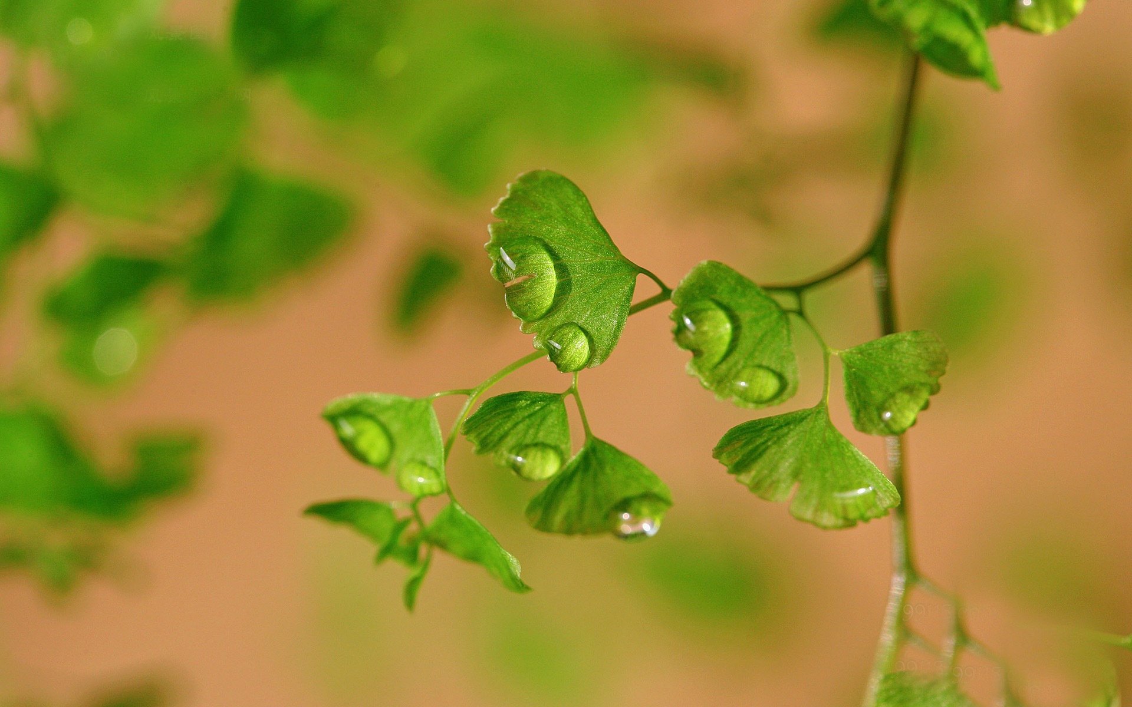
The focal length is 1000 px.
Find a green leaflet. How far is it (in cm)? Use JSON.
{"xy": [559, 269], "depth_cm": 6.1}
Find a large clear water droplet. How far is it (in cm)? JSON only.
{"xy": [527, 278], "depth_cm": 6.0}
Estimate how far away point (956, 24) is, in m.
0.058
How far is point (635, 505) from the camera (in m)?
0.061
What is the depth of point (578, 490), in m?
0.062
